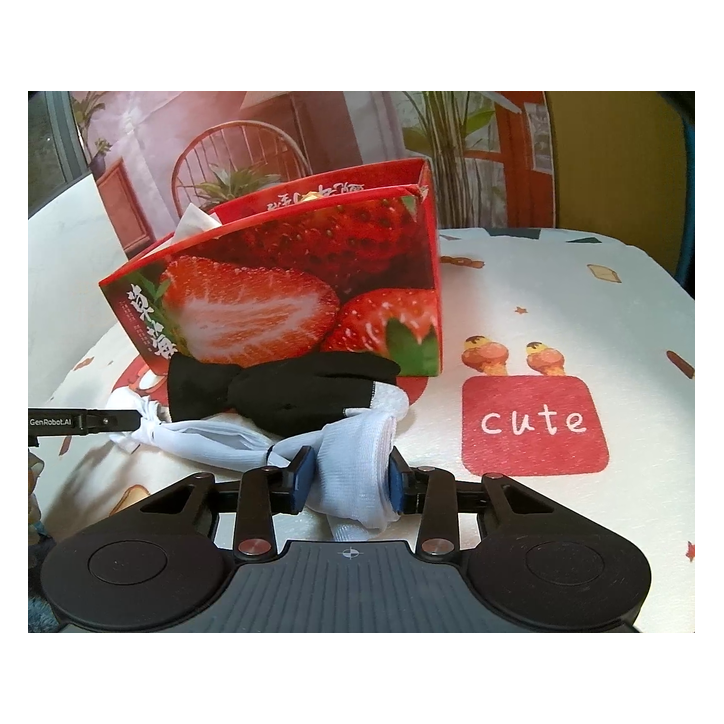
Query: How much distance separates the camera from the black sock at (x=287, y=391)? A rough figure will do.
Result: 0.20 m.
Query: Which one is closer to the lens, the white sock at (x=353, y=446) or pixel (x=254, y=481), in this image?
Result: Pixel (x=254, y=481).
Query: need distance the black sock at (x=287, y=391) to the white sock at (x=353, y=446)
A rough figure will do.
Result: 0.09 m.
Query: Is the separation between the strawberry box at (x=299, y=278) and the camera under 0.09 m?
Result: No.
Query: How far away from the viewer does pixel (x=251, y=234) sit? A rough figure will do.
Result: 0.17 m.
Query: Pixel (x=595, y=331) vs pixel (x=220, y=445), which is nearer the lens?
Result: Pixel (x=220, y=445).
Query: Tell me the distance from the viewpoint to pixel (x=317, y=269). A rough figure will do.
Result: 0.18 m.
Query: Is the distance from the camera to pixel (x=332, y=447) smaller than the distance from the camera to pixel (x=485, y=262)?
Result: Yes.
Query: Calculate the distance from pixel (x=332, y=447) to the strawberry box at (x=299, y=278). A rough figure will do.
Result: 0.11 m.
